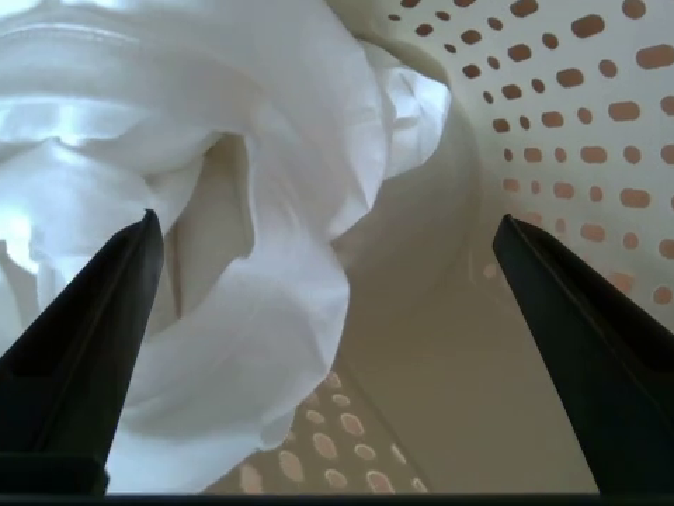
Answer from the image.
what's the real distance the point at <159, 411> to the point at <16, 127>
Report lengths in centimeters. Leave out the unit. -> 12.2
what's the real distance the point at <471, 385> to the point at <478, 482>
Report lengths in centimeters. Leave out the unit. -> 9.7
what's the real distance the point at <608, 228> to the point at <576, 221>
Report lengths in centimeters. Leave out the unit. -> 3.2
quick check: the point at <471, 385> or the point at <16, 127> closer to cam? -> point at <16, 127>
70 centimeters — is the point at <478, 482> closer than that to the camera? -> yes
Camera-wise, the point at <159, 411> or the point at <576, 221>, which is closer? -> point at <159, 411>
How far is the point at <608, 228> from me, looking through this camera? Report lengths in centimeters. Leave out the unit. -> 39.9
